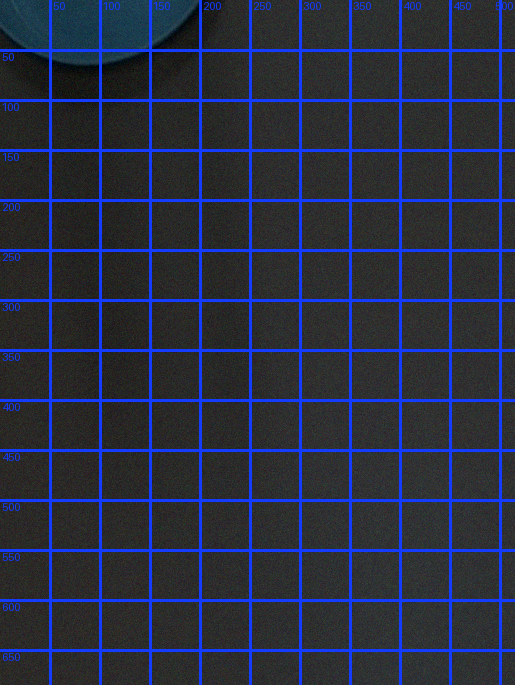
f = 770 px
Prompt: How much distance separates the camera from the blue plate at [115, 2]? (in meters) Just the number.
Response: 0.625

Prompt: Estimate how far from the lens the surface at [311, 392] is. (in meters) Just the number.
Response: 0.569

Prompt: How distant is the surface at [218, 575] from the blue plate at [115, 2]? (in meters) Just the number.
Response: 0.445

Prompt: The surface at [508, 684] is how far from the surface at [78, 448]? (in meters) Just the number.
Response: 0.360

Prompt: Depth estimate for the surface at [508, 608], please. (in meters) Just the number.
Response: 0.529

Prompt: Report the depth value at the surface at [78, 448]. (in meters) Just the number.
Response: 0.582

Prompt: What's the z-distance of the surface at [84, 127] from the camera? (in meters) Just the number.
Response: 0.622

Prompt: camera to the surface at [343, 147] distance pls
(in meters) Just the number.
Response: 0.595

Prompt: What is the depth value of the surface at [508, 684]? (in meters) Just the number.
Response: 0.521

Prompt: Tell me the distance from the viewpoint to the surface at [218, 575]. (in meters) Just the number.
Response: 0.555

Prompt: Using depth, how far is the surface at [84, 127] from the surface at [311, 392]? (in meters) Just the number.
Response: 0.274

